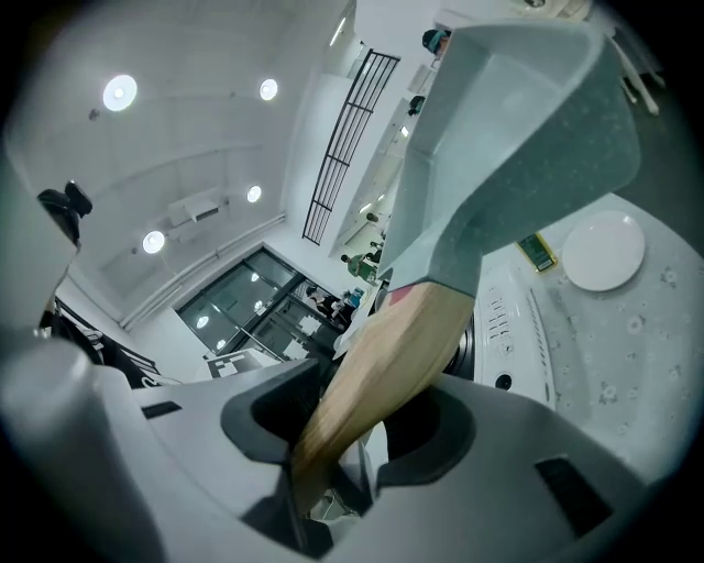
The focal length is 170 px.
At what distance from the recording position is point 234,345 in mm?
3690

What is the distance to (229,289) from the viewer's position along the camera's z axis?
4646mm

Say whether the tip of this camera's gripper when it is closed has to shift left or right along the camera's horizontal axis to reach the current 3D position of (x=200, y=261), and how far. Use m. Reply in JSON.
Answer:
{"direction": "left", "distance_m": 4.402}

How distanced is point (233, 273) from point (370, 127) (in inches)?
236.98

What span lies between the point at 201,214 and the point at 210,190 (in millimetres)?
987

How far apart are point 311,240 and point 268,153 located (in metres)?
3.633

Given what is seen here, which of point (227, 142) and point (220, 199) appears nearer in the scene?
point (227, 142)

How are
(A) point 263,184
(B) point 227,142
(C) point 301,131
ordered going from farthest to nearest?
(A) point 263,184 > (C) point 301,131 > (B) point 227,142

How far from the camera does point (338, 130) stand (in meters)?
3.731

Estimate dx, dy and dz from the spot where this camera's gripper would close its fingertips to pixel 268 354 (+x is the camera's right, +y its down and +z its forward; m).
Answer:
(-2.116, 1.953, 3.823)

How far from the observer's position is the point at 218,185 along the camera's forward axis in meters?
3.979

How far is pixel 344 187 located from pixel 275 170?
302.4 centimetres

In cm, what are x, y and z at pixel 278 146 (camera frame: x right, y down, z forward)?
(-245.2, -461.2, 463.9)

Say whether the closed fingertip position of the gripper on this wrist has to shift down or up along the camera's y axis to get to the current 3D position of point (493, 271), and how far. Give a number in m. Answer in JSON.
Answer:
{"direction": "up", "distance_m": 0.076}

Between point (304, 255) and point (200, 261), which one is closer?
point (200, 261)

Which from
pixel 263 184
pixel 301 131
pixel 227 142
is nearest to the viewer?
pixel 227 142

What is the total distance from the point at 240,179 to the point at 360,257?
485.2 centimetres

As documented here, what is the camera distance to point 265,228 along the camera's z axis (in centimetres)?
596.6

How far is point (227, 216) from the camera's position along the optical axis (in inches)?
191.07

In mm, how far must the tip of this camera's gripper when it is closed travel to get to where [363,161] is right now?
4998

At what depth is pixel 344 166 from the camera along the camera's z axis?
4334 millimetres

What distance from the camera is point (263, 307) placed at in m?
4.650

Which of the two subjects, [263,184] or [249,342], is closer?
[249,342]

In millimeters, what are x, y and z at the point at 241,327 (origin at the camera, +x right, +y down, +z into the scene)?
(-3019, 1354, 4092)

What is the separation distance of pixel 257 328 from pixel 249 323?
0.279m

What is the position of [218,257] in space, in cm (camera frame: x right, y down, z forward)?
(-421.0, -67.8, 452.6)

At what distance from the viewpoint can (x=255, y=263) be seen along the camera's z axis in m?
5.572
